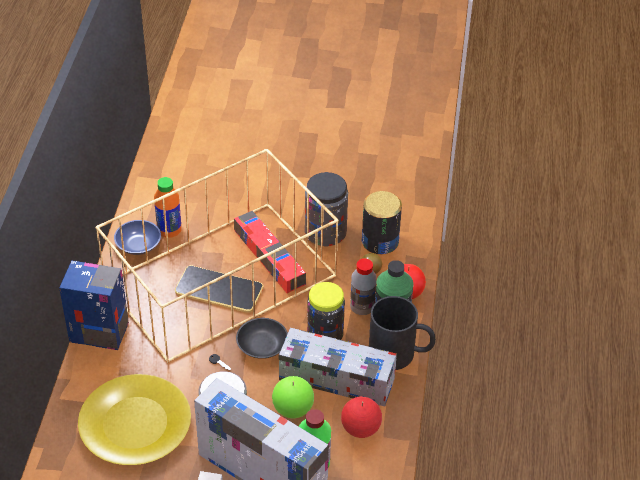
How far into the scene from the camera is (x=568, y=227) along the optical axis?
153.14 inches

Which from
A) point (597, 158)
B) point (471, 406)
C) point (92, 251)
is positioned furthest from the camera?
point (597, 158)

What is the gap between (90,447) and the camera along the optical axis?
7.516 feet

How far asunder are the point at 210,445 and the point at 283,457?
7.15 inches

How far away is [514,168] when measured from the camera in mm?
4062

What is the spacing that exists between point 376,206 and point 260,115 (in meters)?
0.471

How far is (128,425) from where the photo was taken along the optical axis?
2.338m

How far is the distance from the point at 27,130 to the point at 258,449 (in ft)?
7.393

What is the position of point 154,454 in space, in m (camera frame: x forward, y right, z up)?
(2.285, -0.283, -0.366)

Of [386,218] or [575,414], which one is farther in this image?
[575,414]

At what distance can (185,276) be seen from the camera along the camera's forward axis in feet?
8.464

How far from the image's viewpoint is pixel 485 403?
3.441 metres

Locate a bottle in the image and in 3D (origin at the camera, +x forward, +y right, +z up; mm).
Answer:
(169, 208), at (2606, -293, 61)

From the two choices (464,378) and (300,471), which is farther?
(464,378)

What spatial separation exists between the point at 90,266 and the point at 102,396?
0.764ft

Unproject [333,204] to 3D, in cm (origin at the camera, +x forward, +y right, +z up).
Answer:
(257.0, 2.6, 6.8)

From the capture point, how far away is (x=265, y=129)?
9.495 feet

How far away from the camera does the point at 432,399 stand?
11.311 feet
